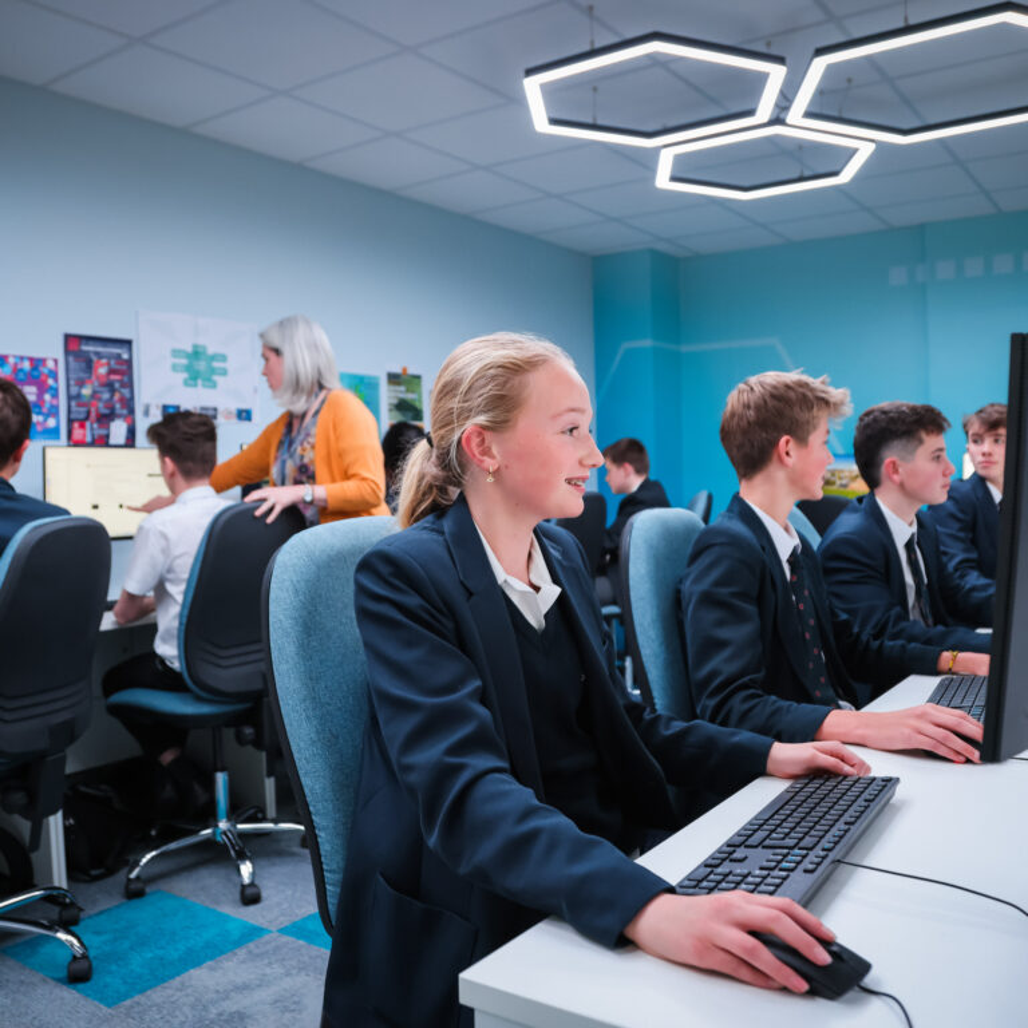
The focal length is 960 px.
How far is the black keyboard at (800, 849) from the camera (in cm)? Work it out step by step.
Edge pixels: (676, 891), (897, 778)
Real size ≈ 23.7 cm
Size in pixels = sqrt((897 - 676)^2 + (891 - 778)^2) = 248 px
Depth = focal length * real size / size in pixels = 960 * 23.7 / 248 = 91.7 cm
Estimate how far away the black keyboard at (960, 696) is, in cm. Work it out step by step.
Edge pixels: (926, 700), (985, 700)
Real size ≈ 9.6 cm
Size in pixels = 985 - 926 = 59 px
Depth = focal length * real size / size in pixels = 960 * 9.6 / 59 = 156.2 cm
